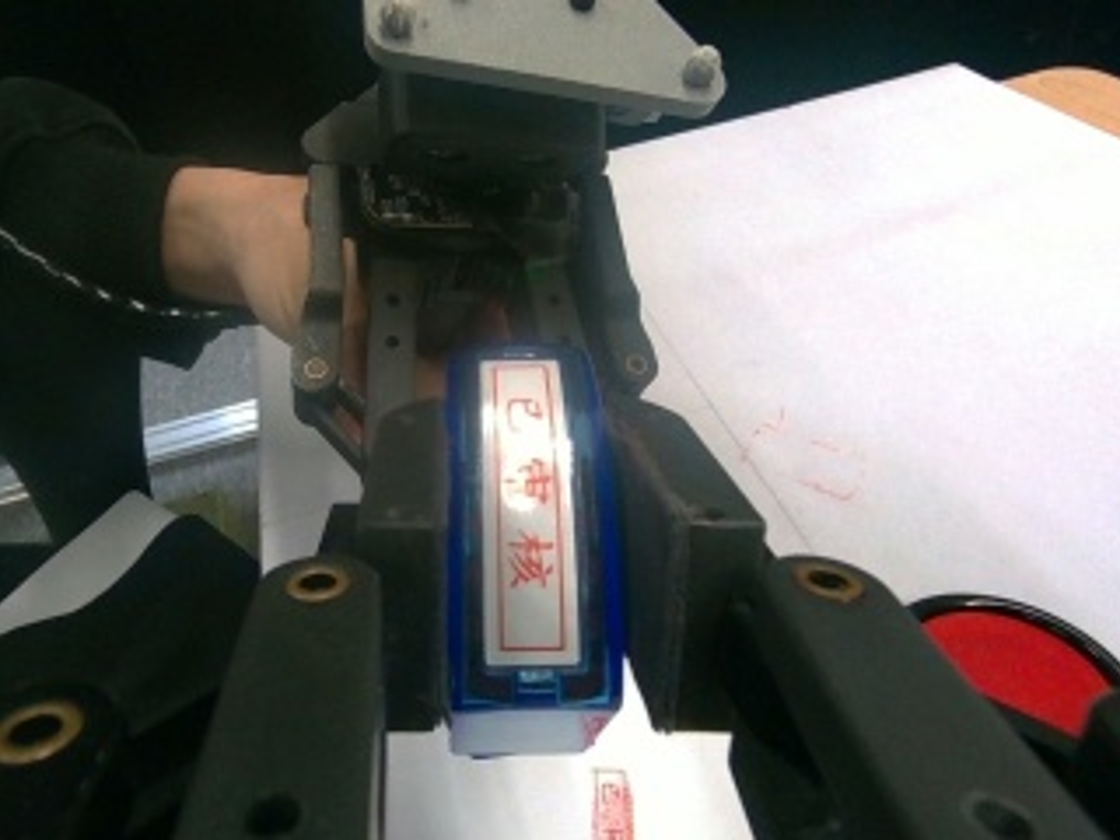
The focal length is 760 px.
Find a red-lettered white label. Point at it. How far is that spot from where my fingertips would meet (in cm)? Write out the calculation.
Where the fingertips would meet: pixel (517, 463), depth ≈ 11.2 cm
Red-lettered white label: pixel (526, 442), depth ≈ 9.2 cm
Forward = object depth − fingertip depth = 9.2 − 11.2 = -2.0 cm
Right of the fingertips ≈ 0.0 cm
Down from the fingertips ≈ -0.4 cm
Total distance = √(forward² + right² + down²) = √((-2.0)² + 0.0² + (-0.4)²) = 2.0 cm
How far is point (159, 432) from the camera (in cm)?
146.6
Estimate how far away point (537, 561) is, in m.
0.085
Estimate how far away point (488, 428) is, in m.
0.093
